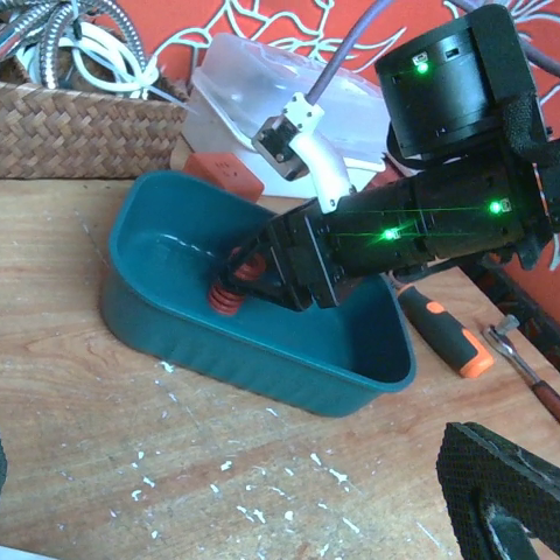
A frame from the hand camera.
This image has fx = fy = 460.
**Question:** Would the orange-handled screwdriver at pixel 456,344 go between two walls 0.022 m apart? Write 1 for yes and 0 for no.
**Answer:** 0

**Question:** how far away is the large red spring at pixel 225,302 from the orange-handled screwdriver at pixel 456,344
**Answer:** 0.263 m

**Question:** What is the length of the orange-handled screwdriver at pixel 456,344 at its widest or tallest, whichever is longer?
**Answer:** 0.135 m

**Question:** At what distance from the camera does the orange-handled screwdriver at pixel 456,344 appear?
**Answer:** 0.467 m

**Question:** Tell me the distance between the camera and the teal tray at pixel 314,344.
**Answer:** 0.407 m

